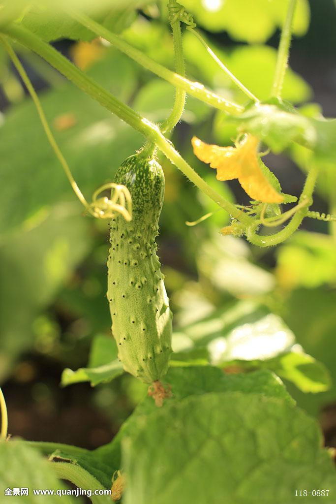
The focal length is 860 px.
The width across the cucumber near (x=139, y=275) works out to twenty-seven millimetres.
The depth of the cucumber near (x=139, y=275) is four hundred thirty-three millimetres.
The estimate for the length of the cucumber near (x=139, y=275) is one hundred fifteen millimetres.
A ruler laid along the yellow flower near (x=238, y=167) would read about forty-eight millimetres.
